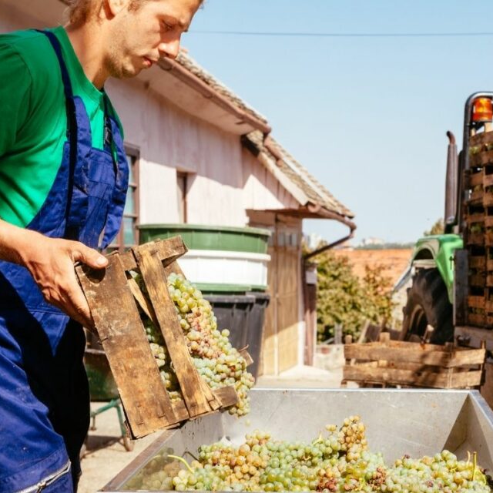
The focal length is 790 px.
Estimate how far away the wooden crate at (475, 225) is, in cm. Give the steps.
Edge pixels: (474, 206), (474, 248)
Real size: about 39.9 cm
Size in the image = 248 - 206 = 42 px
Distance = focal length * real size / size in the image = 790 * 39.9 / 42 = 750.5 cm
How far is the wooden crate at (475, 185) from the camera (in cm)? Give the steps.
Edge pixels: (474, 167), (473, 202)
Real size: about 33.7 cm
Size in the image = sqrt((474 - 473)^2 + (202 - 167)^2) = 35 px
Distance = focal length * real size / size in the image = 790 * 33.7 / 35 = 760.7 cm
